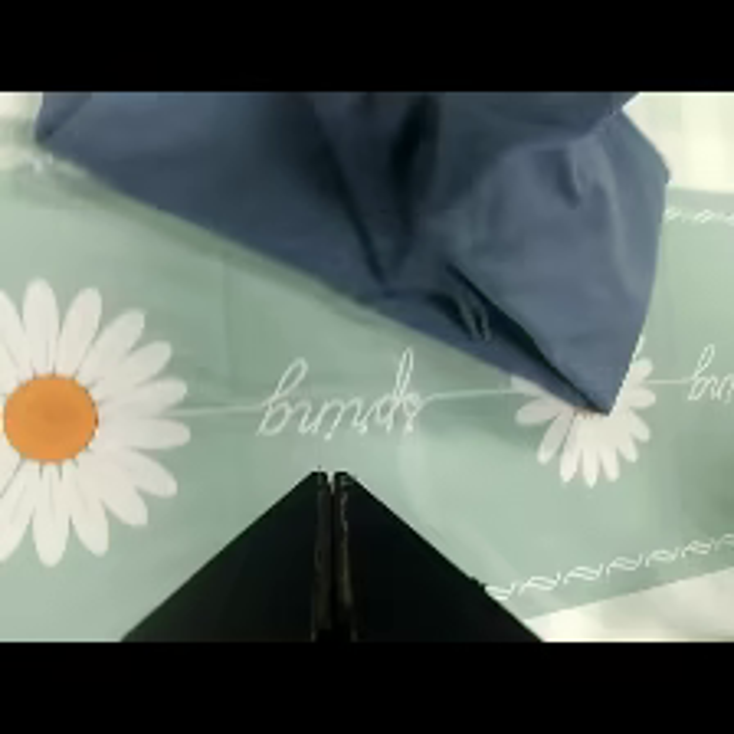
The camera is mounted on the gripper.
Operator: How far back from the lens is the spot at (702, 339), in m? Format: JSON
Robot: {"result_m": 0.543}
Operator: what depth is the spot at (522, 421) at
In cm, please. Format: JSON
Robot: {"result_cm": 46.2}
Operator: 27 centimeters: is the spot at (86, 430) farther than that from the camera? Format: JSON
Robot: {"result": true}
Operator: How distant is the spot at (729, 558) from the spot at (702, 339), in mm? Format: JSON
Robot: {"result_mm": 152}
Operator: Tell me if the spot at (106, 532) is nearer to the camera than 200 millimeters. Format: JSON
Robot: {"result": false}
